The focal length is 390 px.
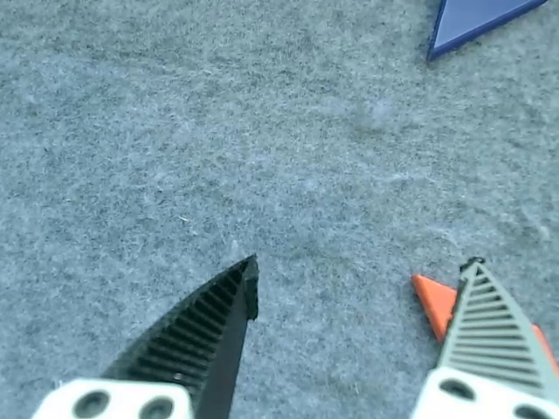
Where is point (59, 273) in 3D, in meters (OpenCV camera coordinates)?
(-0.096, 0.028, 0.174)

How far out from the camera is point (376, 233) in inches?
6.67

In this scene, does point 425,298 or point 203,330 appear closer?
point 203,330

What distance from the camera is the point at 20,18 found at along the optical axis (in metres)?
0.208

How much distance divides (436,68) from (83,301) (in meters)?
0.191

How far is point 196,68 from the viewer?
19.4cm

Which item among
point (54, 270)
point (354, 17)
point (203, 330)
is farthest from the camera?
point (354, 17)

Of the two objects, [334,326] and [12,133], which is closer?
[334,326]

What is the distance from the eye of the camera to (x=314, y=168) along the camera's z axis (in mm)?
178

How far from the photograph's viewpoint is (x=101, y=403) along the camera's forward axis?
72 mm

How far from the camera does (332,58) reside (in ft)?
0.625

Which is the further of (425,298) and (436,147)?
(436,147)

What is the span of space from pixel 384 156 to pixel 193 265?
3.84 inches

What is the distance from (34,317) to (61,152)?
7.6 cm

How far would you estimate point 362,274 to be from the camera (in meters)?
0.166

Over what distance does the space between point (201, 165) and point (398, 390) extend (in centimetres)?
12.6

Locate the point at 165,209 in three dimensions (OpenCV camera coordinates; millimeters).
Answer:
(-51, 0, 178)

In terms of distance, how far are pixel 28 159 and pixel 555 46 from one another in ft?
0.836

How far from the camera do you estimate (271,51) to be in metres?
0.193

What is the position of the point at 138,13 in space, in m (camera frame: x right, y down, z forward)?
(-0.072, -0.101, 0.204)

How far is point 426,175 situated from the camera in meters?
0.174

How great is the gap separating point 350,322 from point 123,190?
0.116 meters

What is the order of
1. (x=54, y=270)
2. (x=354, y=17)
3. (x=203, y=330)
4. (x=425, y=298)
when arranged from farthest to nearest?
(x=354, y=17)
(x=54, y=270)
(x=425, y=298)
(x=203, y=330)
